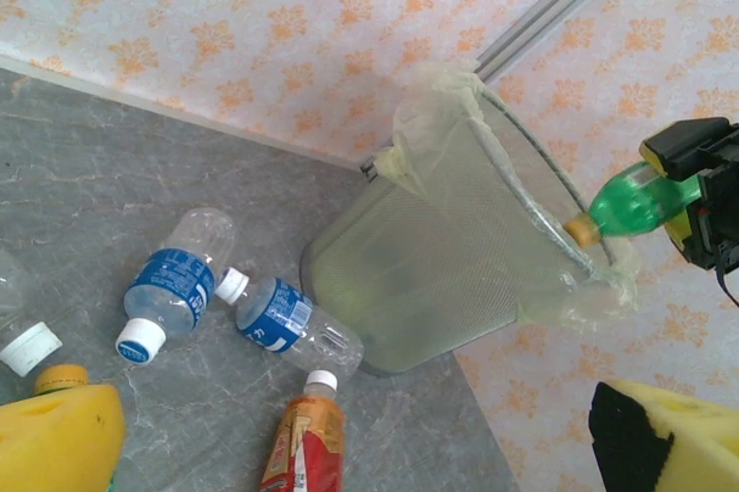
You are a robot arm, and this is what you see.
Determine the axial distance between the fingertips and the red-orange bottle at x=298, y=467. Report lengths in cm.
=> Roughly 18.3 centimetres.
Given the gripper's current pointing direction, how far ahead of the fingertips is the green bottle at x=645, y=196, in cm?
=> Looks like 31.7 centimetres.
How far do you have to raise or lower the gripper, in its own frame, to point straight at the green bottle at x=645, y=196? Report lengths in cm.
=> The gripper should go 8.1 centimetres down.
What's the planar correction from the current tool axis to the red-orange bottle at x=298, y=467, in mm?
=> It's 42 millimetres left and 255 millimetres down.
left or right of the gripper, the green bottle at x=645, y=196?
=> The answer is right.
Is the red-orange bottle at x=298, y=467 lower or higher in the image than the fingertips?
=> In the image, the red-orange bottle at x=298, y=467 appears lower than the fingertips.
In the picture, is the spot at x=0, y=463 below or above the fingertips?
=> The spot at x=0, y=463 appears below the fingertips in the picture.
